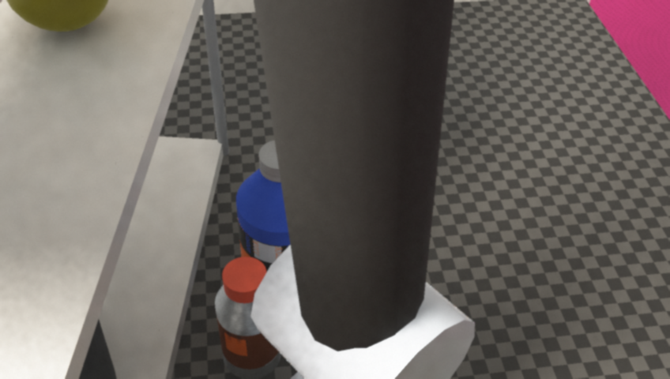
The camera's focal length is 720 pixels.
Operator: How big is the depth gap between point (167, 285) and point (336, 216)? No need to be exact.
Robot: Close to 31 cm.
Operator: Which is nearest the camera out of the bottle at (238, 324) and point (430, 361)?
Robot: Should be point (430, 361).
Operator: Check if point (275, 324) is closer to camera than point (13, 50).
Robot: Yes
